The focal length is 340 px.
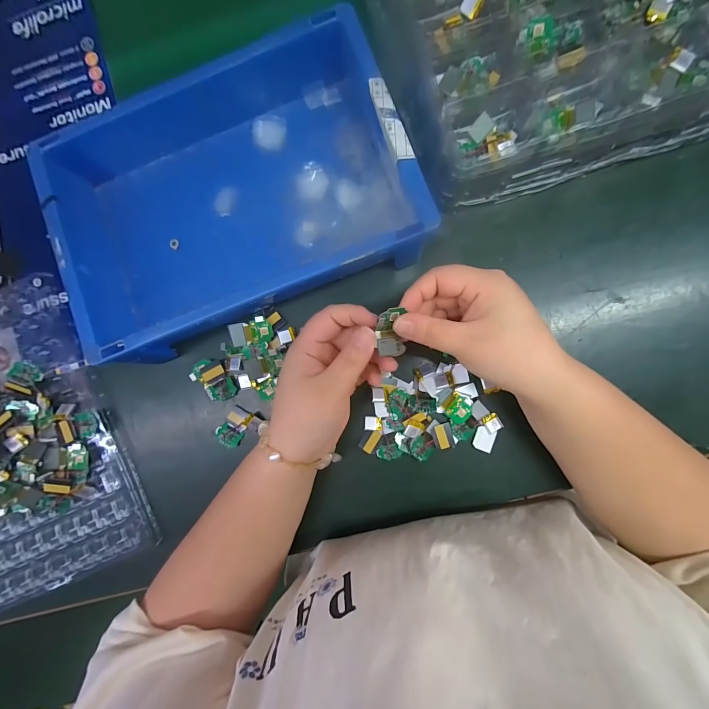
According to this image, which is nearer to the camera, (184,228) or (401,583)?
(401,583)

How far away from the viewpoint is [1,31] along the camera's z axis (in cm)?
40.1

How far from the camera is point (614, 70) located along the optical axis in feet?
0.90

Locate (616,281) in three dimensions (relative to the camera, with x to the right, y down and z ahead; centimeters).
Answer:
(24.7, -6.8, 31.8)

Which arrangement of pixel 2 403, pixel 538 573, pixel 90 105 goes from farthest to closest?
1. pixel 90 105
2. pixel 2 403
3. pixel 538 573

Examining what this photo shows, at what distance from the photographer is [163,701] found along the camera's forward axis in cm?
20.7

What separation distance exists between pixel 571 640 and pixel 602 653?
0.50 inches

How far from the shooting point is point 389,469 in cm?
32.3

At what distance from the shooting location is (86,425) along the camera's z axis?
34.2 centimetres

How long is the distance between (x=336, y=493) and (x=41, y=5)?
62.0 cm

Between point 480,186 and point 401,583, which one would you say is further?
point 480,186

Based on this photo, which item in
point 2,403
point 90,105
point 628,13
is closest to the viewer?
point 628,13

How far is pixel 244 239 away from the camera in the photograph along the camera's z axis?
0.33 metres

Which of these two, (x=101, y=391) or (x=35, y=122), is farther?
(x=35, y=122)

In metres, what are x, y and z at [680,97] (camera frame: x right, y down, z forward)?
(0.253, -0.198, 0.264)

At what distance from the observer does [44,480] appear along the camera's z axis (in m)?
0.33

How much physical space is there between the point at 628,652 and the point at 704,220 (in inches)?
14.36

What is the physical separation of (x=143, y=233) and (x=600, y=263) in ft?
1.44

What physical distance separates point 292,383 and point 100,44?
0.46 m

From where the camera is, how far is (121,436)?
35.2 cm

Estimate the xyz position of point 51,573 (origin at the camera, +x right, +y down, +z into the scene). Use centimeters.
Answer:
(-30.9, 22.5, 35.4)

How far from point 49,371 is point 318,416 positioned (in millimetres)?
301

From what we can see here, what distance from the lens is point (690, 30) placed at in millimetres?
267
